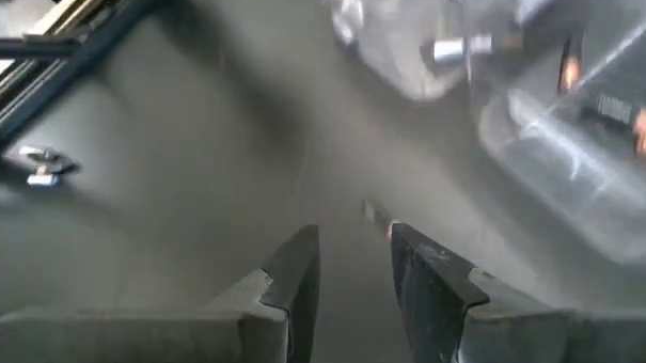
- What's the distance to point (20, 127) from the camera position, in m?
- Somewhere near 0.464 metres.
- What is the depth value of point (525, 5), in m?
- Roughly 0.275 metres from the viewpoint.
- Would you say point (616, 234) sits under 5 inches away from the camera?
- No
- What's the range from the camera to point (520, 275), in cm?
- About 22.8 centimetres from the camera.
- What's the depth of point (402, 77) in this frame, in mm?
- I'd say 303 millimetres.
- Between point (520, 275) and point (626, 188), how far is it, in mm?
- It's about 88 millimetres.
